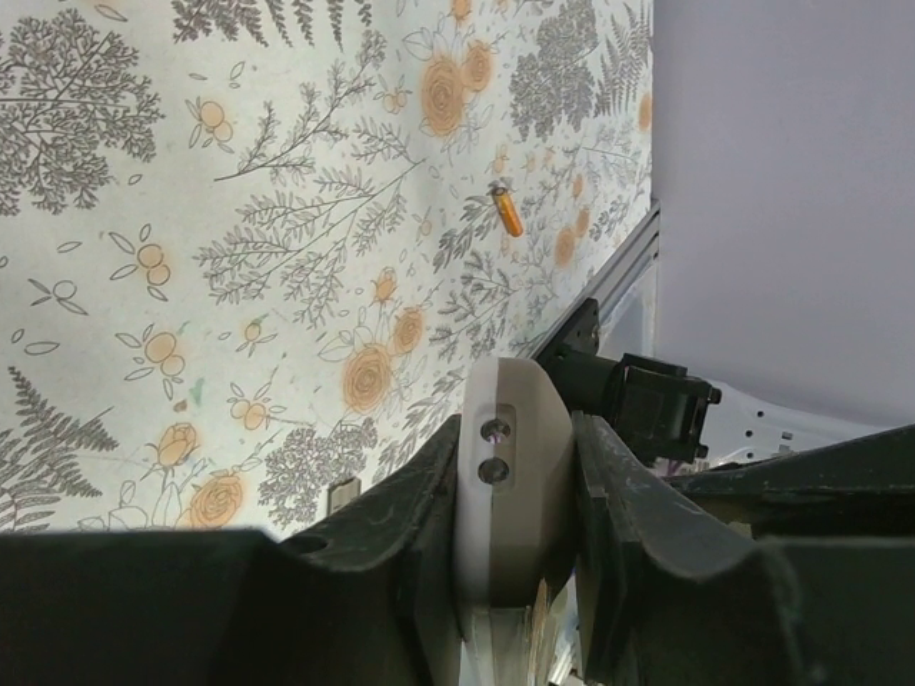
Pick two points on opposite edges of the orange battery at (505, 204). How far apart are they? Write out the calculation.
Real size ≈ 4.2 cm
Opposite edges: (497, 184), (517, 236)
Apparent size = √((517 − 497)² + (236 − 184)²) = 56 px
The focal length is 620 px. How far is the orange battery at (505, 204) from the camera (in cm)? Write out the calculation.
Distance from the camera = focal length × real size ÷ apparent size = 620 × 4.2 ÷ 56 = 46.5 cm
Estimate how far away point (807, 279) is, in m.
0.744
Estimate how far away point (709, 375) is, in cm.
89.7
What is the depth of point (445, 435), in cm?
12.5
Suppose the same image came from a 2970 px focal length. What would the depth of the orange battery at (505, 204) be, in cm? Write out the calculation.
Distance from the camera = focal length × real size ÷ apparent size = 2970 × 4.2 ÷ 56 = 222.8 cm
